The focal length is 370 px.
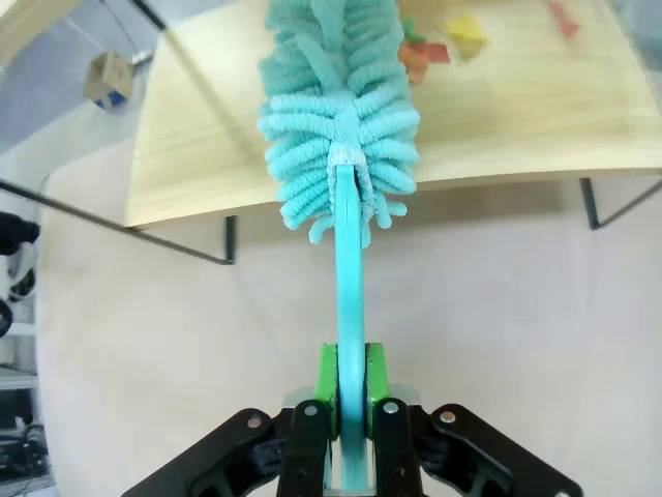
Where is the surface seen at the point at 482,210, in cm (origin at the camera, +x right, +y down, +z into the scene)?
(15.3, -4.5, 35.1)

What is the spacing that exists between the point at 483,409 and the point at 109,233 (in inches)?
20.30

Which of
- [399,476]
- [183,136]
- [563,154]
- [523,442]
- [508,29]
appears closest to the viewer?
[399,476]

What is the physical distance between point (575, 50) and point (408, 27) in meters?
0.123

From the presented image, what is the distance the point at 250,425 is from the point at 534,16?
0.303m

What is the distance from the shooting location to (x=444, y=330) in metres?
0.342

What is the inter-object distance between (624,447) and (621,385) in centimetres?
7.4

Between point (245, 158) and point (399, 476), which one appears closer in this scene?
point (399, 476)

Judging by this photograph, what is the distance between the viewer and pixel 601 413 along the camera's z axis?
28.5 cm

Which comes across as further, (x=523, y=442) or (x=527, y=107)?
(x=523, y=442)

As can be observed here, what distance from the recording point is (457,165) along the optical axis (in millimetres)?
202

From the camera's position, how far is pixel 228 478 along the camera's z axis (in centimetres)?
8.9

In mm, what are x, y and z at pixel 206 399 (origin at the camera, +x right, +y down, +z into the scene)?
(-140, 164, 391)

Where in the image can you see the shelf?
(539, 124)

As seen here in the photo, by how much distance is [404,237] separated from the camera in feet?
1.203

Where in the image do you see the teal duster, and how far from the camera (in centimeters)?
(335, 113), 13.3 centimeters

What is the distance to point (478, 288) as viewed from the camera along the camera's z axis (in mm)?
340

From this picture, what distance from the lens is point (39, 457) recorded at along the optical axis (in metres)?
1.276

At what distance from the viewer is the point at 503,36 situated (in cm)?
20.8
